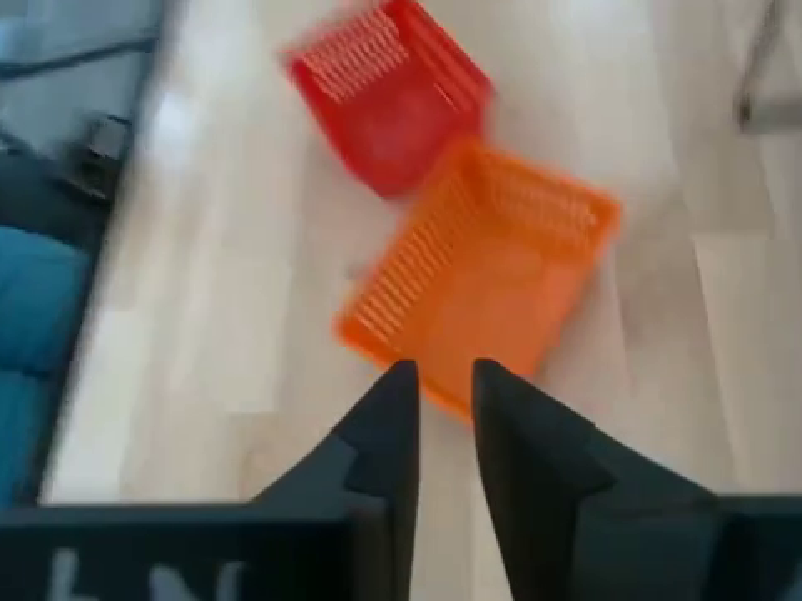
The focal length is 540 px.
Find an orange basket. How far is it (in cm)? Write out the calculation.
Location: (468, 294)
Opposite edges: (406, 224), (560, 324)
Size in pixels = sqrt((560 - 406)^2 + (324 - 224)^2) = 184 px
Physical size: about 11.9 cm
Distance from the camera = focal length * physical size / size in pixels = 540 * 11.9 / 184 = 34.9 cm
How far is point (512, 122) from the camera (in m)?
0.421
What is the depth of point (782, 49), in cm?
37.7
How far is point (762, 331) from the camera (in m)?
0.312
